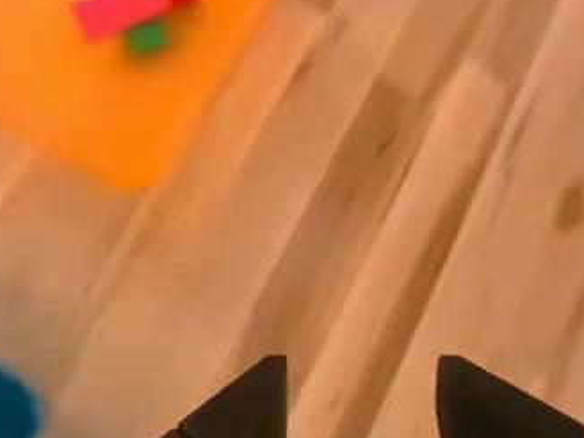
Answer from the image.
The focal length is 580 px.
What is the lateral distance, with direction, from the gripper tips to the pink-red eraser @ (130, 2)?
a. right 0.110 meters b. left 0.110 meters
b
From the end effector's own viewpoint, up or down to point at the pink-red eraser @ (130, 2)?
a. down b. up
b
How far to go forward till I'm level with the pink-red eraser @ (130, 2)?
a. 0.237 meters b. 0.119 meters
a
